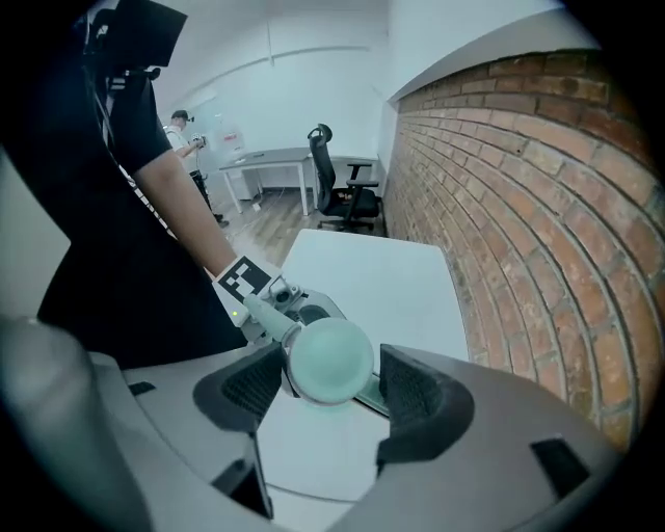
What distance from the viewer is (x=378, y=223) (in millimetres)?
1861

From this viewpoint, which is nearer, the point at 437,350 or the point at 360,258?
the point at 437,350

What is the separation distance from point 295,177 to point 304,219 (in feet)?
3.127

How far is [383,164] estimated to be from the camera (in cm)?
182.9

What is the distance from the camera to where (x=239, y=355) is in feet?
0.209

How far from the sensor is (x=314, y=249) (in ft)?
1.868

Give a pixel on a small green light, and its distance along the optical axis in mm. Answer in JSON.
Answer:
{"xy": [234, 313], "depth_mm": 176}

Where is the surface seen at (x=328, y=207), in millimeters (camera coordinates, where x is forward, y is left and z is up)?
(1346, -3, 562)

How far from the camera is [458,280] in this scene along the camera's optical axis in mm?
430

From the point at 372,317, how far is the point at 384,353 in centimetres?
34.1

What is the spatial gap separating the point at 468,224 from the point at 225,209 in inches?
119.74

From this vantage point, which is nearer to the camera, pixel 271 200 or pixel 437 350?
pixel 437 350

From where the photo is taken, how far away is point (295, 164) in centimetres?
150.3

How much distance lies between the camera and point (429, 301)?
42.3cm

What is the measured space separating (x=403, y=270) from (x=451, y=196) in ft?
1.228

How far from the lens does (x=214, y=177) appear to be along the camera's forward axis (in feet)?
7.787

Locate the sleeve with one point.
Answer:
[126,124]

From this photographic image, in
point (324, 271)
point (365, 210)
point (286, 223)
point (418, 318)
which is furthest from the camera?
point (286, 223)

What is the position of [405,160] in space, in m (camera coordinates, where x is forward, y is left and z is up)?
(1.101, -0.659, 0.936)
